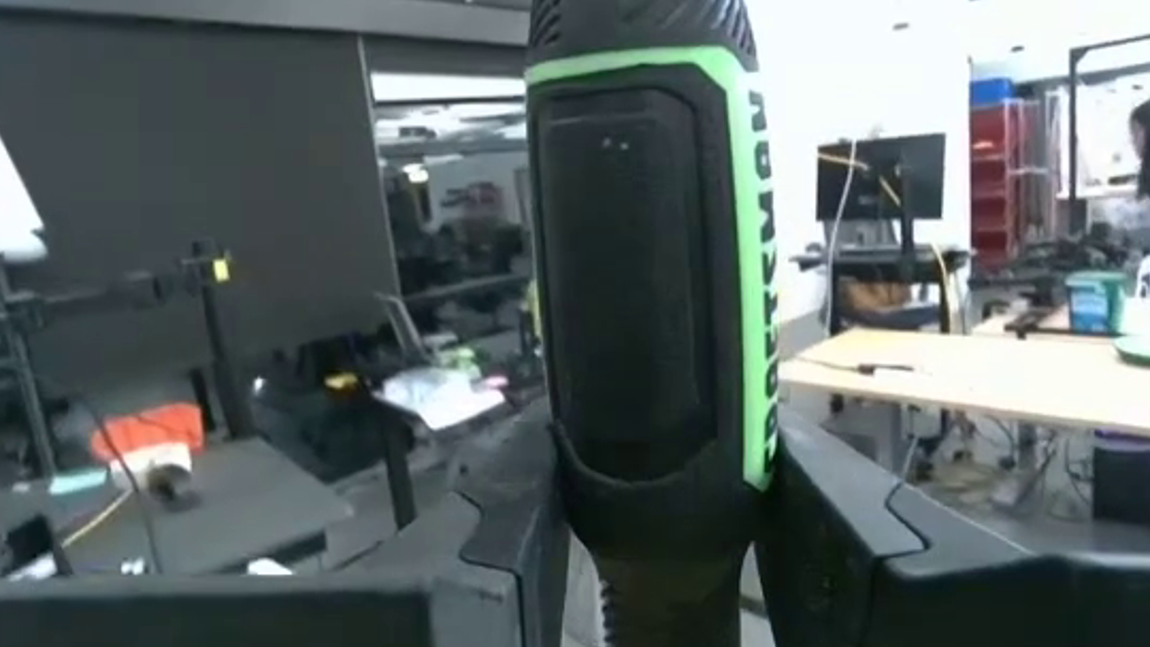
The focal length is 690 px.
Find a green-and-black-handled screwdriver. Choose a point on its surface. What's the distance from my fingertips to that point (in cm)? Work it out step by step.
Where the fingertips would meet: at (660, 429), depth: about 10.9 cm
Green-and-black-handled screwdriver: at (650, 150), depth: about 8.3 cm
Ahead = object depth - fingertip depth = 8.3 - 10.9 = -2.6 cm
Right of the fingertips: about -0.4 cm
Down from the fingertips: about -3.8 cm
Distance = sqrt(ahead^2 + right^2 + down^2) = sqrt((-2.6)^2 + (-0.4)^2 + (-3.8)^2) = 4.6 cm
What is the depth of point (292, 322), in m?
3.25
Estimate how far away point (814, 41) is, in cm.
496.3
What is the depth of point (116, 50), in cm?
270.7
